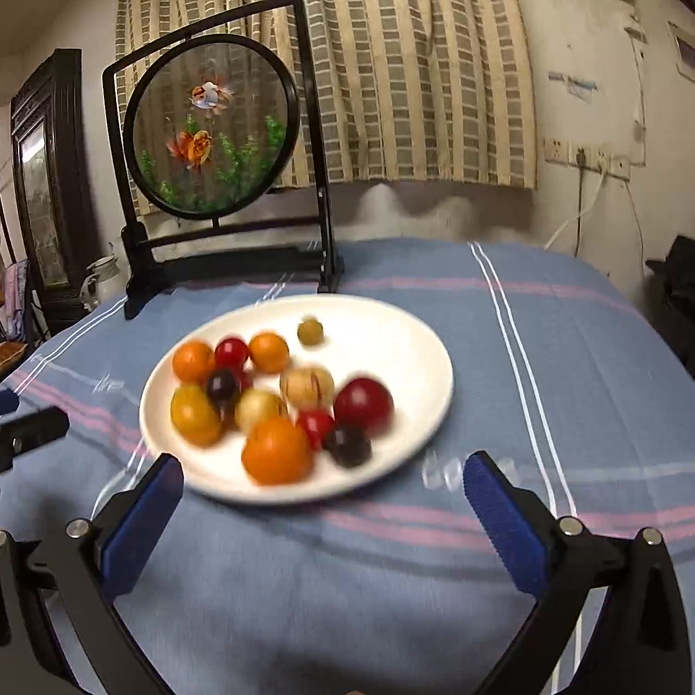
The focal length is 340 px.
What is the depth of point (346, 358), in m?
0.313
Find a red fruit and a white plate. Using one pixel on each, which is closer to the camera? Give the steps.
Red fruit: at (364, 403), depth ≈ 21.5 cm
White plate: at (371, 336), depth ≈ 32.5 cm
Comparison: 21.5 < 32.5
Closer: red fruit
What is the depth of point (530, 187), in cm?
70.5
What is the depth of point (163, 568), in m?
0.162
